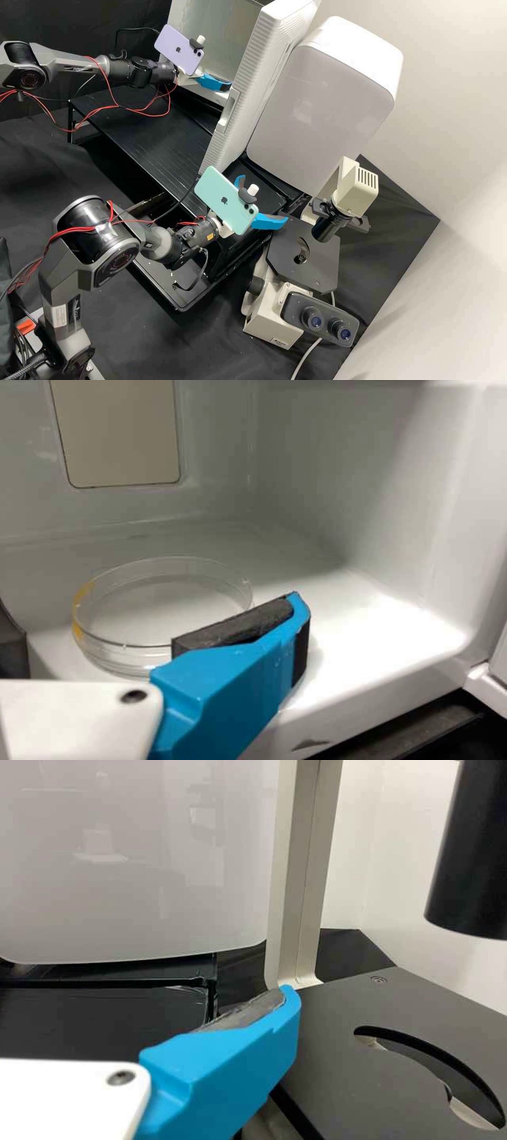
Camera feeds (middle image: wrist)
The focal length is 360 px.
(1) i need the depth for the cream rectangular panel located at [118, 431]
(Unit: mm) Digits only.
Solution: 322
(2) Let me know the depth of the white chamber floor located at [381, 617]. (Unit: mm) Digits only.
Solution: 218
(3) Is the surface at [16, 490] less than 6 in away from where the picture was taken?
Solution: nope
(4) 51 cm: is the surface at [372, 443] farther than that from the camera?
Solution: nope
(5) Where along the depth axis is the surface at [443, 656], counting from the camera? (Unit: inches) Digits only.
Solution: 7.4
